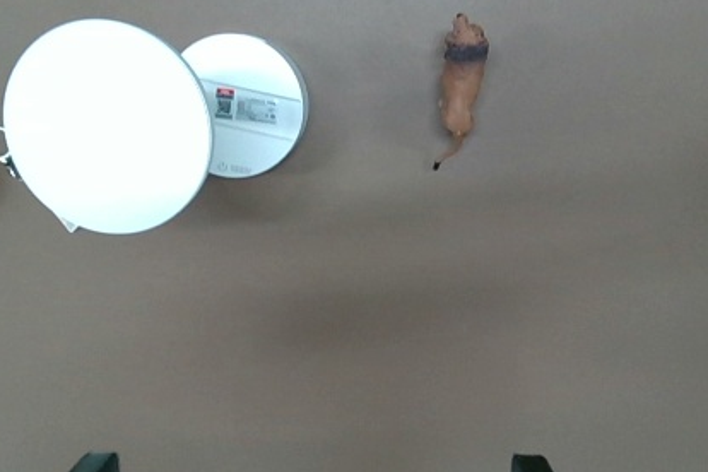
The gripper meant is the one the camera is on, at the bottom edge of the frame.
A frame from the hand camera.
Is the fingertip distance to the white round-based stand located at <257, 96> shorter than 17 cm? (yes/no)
No

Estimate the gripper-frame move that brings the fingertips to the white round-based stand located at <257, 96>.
Left: 7.4 cm, up: 12.9 cm, forward: 39.4 cm

